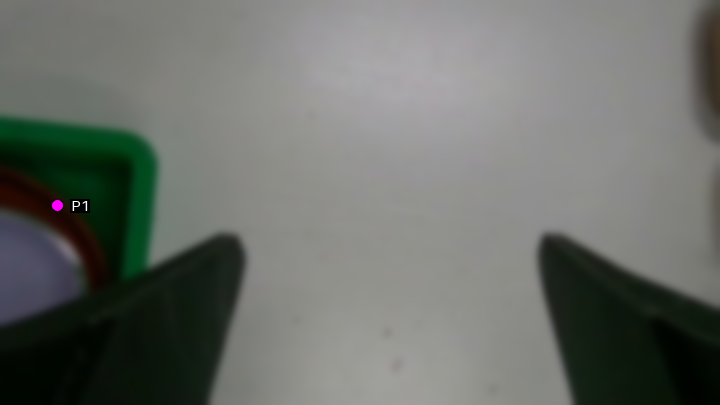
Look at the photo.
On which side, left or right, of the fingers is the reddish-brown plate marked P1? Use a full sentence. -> With the gripper as reference, the reddish-brown plate marked P1 sits to the left.
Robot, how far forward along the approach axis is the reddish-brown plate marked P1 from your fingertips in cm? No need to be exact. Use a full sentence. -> For the fingertips to be even with the reddish-brown plate marked P1, the arm must advance 9 cm.
